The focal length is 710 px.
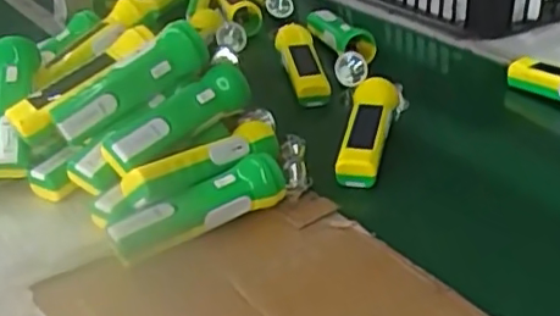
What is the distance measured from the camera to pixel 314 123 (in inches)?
35.86

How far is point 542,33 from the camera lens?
1039mm

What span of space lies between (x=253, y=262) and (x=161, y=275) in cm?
7.8

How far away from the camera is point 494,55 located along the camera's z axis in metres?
0.992

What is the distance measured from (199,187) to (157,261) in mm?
75

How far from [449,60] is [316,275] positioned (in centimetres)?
61.8

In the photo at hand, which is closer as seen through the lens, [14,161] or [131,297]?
[131,297]

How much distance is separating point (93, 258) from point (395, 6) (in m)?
0.734

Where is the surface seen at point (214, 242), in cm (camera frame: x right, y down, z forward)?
(-6.0, 7.6, 64.4)

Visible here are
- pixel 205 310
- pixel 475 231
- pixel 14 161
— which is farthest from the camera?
pixel 475 231

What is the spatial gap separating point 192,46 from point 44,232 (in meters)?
0.229

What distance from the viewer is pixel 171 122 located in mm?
670

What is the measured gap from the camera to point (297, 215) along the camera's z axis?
66.7 cm

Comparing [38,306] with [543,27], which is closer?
[38,306]

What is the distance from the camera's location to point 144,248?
2.039 feet

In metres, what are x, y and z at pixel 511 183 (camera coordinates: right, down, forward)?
(0.289, 0.032, 0.875)

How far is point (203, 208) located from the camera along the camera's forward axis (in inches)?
24.85

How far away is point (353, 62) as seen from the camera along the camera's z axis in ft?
3.000

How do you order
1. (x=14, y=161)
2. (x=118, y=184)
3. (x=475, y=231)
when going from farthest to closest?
(x=475, y=231) > (x=14, y=161) > (x=118, y=184)

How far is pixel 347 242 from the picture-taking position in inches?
24.69

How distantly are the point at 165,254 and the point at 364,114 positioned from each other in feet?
0.930

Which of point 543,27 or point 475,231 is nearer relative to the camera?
point 475,231

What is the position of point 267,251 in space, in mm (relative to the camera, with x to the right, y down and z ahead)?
(-11, 83, 625)
